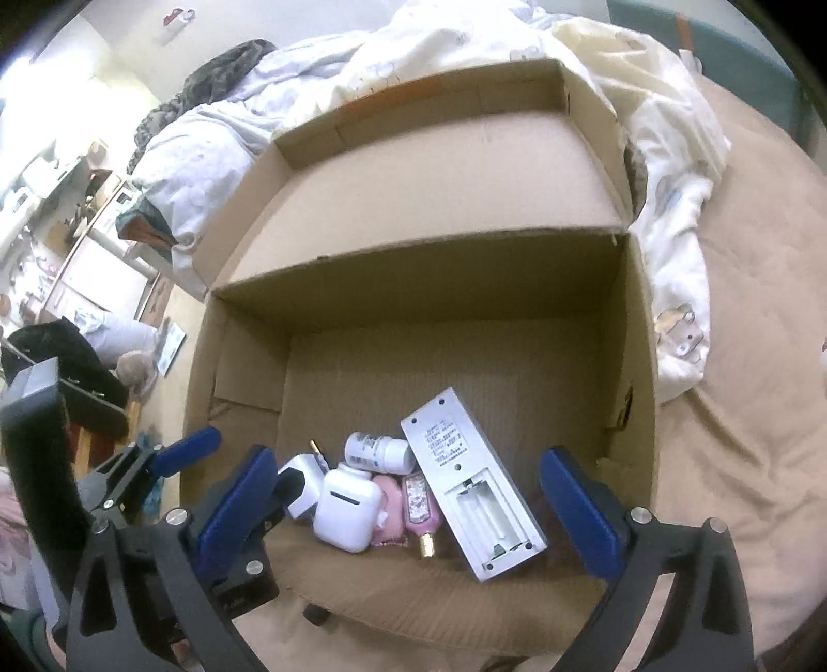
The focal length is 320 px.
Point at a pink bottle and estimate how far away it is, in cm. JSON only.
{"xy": [422, 508], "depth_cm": 18.8}
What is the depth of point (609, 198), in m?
0.11
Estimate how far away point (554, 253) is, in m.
0.13
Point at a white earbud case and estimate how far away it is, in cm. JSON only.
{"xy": [343, 508], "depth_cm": 18.9}
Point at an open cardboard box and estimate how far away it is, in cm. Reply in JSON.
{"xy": [413, 279], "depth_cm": 17.9}
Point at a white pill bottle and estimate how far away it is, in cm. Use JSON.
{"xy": [380, 453], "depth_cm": 20.9}
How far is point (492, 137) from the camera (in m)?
0.18
